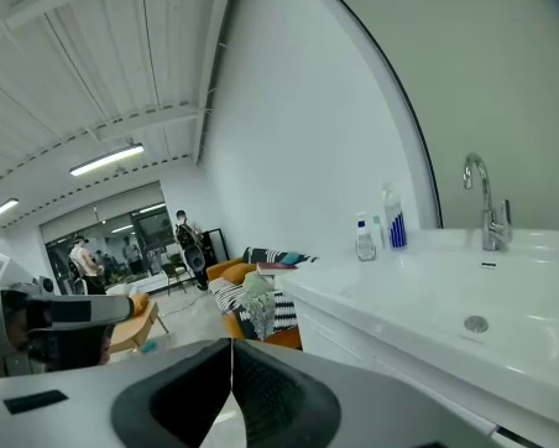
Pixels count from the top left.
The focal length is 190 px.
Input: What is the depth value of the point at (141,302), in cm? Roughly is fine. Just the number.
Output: 142
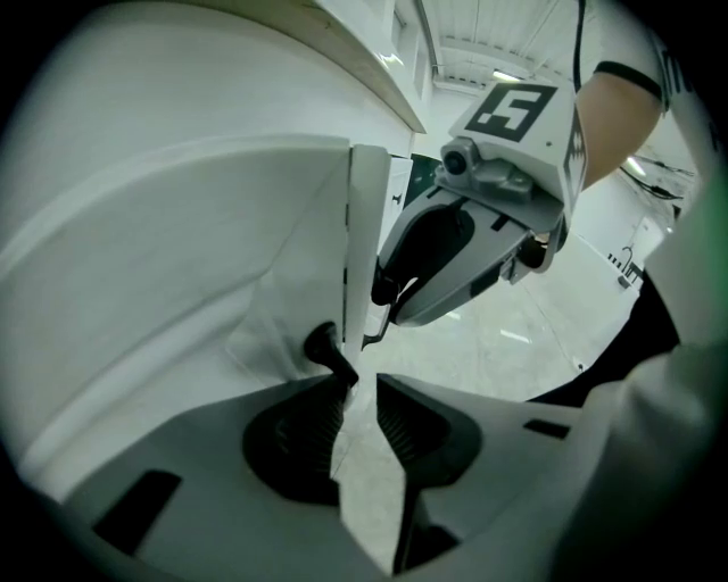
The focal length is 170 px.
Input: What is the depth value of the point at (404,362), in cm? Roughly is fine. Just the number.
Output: 66
